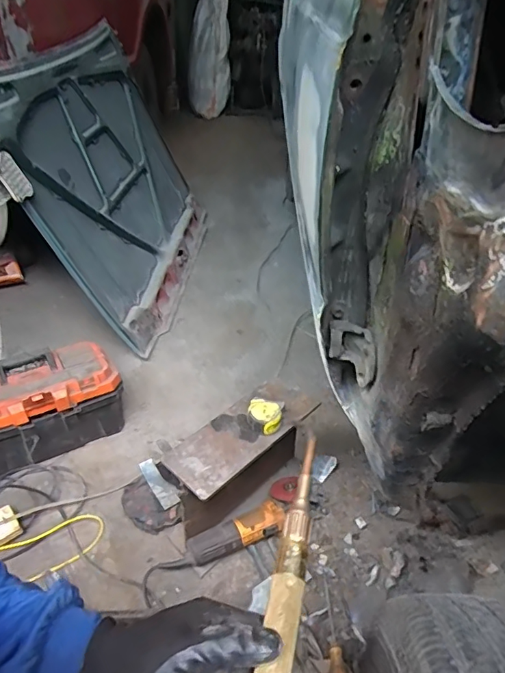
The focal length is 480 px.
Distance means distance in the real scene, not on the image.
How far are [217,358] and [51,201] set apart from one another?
2.228ft

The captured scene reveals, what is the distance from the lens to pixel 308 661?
805mm

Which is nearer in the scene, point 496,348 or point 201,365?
point 496,348

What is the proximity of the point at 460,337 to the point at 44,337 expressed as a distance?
157.6cm

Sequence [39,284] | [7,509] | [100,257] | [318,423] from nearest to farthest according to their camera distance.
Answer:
[7,509]
[318,423]
[100,257]
[39,284]

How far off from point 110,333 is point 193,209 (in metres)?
1.119

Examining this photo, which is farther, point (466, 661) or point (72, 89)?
point (72, 89)

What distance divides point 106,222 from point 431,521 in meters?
1.342

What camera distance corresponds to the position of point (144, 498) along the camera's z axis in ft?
3.573

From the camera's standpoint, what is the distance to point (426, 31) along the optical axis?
1.374ft

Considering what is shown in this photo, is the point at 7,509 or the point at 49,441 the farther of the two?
the point at 49,441

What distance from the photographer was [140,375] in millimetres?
1489

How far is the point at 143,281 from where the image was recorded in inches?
67.33

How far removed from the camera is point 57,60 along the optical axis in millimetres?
1643

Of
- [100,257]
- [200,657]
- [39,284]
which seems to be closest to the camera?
[200,657]

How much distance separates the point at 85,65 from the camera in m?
1.854

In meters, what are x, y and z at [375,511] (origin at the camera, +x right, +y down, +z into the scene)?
(0.279, 0.399, 1.078)

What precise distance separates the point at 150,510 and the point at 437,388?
83.7cm

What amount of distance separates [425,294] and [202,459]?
587mm

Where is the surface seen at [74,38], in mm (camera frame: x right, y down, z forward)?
(-650, -1078, 1807)

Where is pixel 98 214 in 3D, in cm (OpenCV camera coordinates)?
(-51.7, -40.4, 162.3)

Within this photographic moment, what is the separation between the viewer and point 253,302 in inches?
72.57

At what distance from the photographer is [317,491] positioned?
110.7cm
